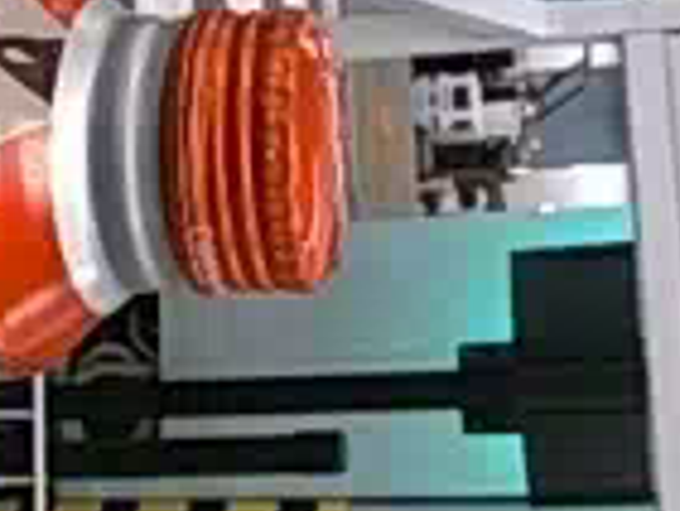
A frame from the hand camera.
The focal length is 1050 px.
From the lens, the spot at pixel (233, 320) is about 2.17 meters away.
From the lens, the spot at pixel (359, 310) is about 2.11 meters away.
From the lens, the spot at pixel (417, 301) is about 2.09 meters away.
From the lens, the spot at pixel (320, 330) is about 2.13 meters away.
From the lens, the spot at pixel (311, 460) is about 1.61 meters away.
From the lens, the spot at pixel (253, 460) is about 1.63 meters away.
